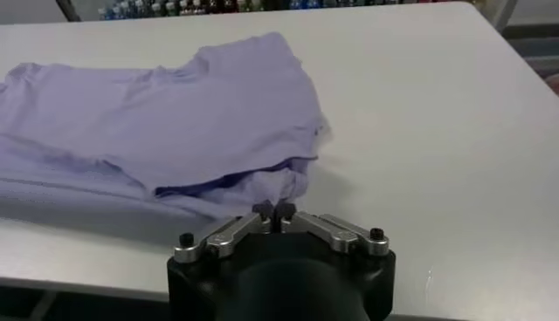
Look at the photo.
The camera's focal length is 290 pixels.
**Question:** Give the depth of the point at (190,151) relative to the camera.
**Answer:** 33.5 cm

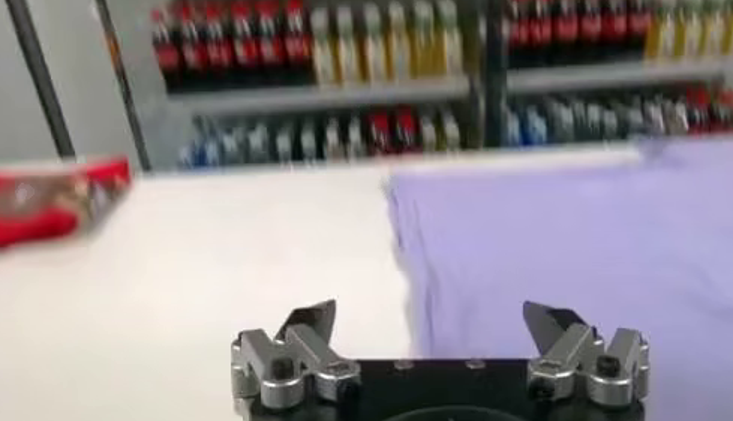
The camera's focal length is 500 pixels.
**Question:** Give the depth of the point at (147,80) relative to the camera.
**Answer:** 139.6 cm

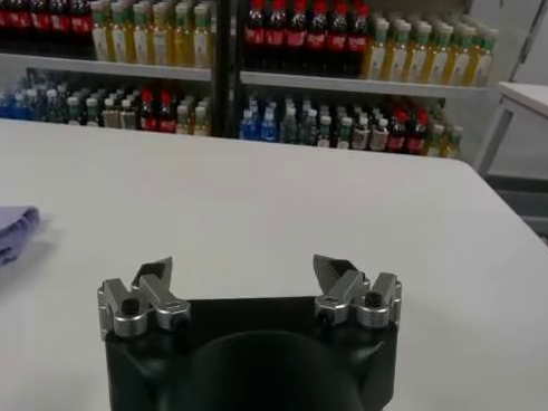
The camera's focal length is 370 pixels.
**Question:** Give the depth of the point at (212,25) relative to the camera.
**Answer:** 120.5 cm

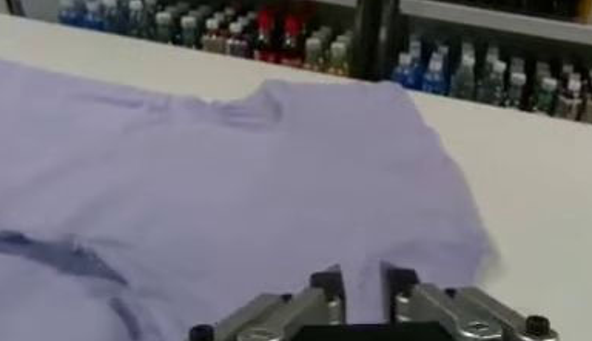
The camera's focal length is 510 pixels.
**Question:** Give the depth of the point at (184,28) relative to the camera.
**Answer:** 150.8 cm

